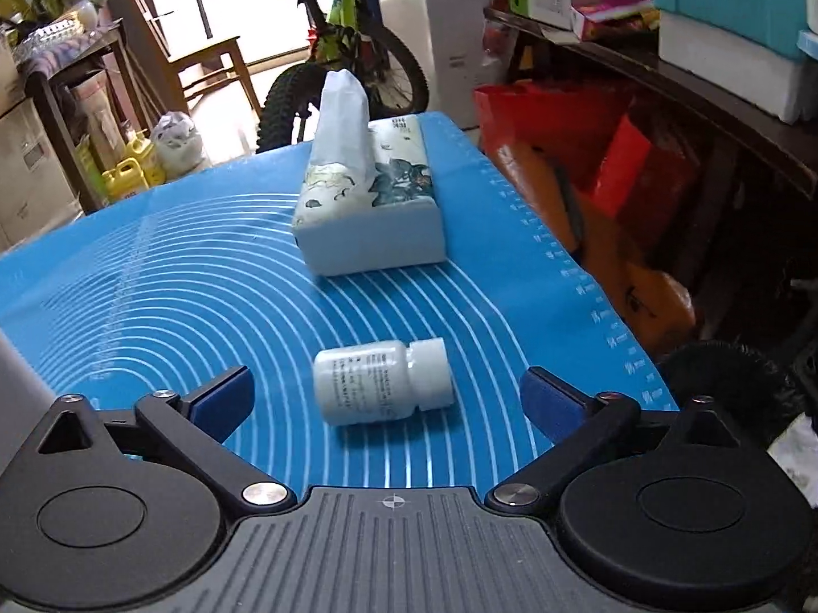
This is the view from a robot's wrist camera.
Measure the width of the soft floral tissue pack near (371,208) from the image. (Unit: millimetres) 86 millimetres.
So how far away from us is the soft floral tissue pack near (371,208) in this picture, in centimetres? 24.9 centimetres.
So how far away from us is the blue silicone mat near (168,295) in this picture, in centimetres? 30.1 centimetres.
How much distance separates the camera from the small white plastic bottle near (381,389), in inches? 7.1 inches.
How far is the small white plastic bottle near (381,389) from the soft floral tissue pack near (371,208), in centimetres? 11.2 centimetres.
